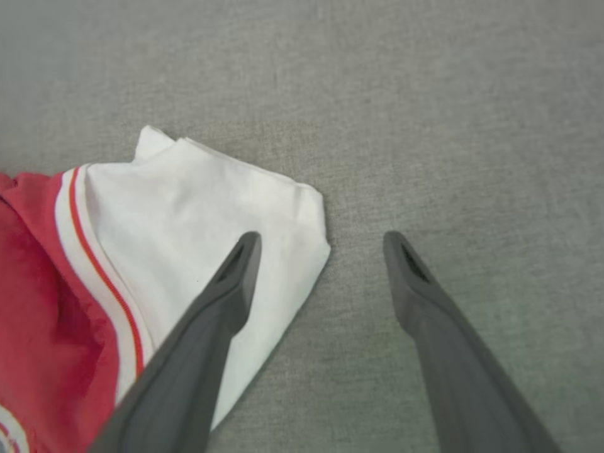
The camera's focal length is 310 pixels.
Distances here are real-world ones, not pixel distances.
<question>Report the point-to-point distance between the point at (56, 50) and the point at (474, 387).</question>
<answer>roughly 12.6 inches</answer>
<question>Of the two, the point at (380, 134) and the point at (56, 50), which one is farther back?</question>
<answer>the point at (56, 50)</answer>
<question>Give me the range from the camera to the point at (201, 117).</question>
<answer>roughly 6.6 inches</answer>
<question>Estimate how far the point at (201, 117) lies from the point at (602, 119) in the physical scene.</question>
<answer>roughly 7.6 inches</answer>
